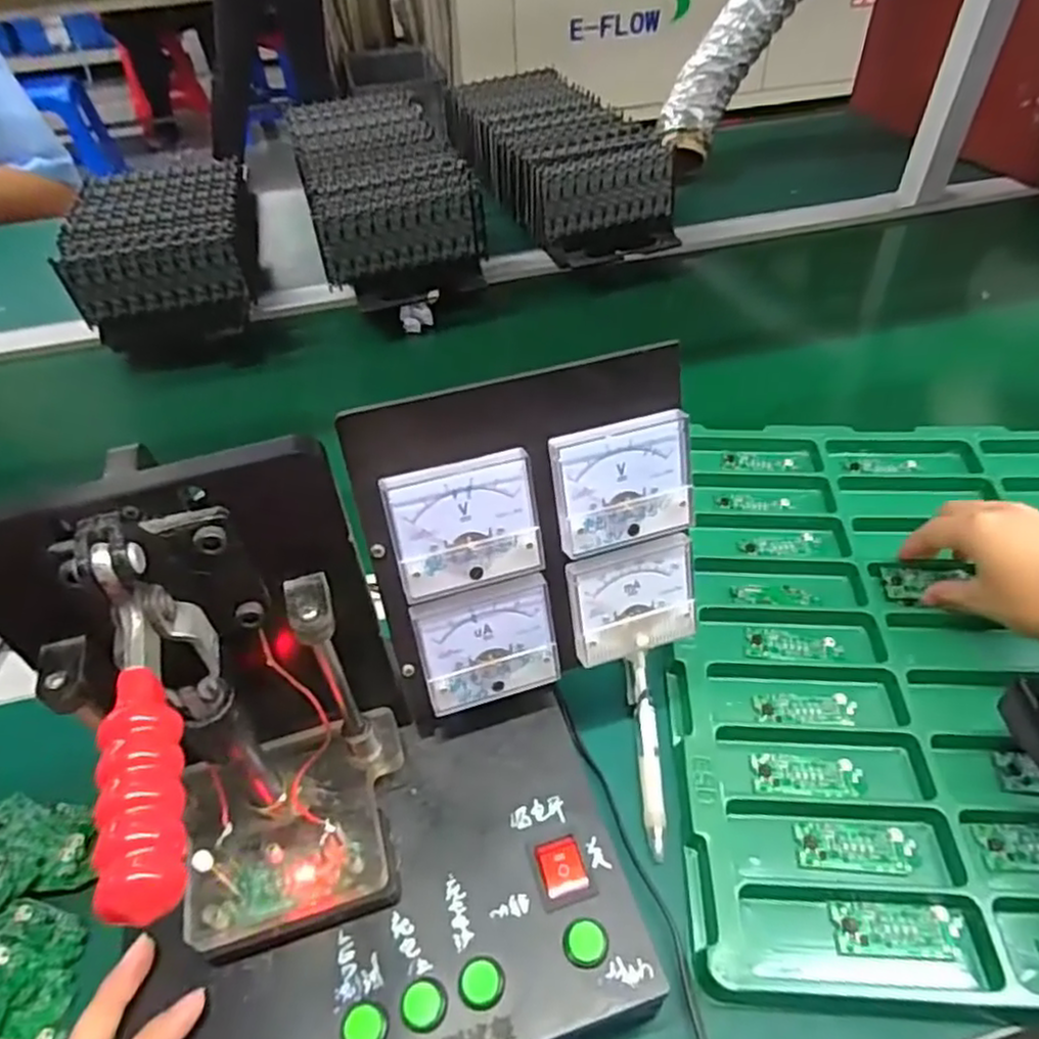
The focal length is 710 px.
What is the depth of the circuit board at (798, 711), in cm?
41.8
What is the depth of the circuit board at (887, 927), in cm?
33.5
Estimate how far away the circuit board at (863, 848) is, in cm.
36.2
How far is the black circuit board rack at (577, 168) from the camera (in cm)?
89.2
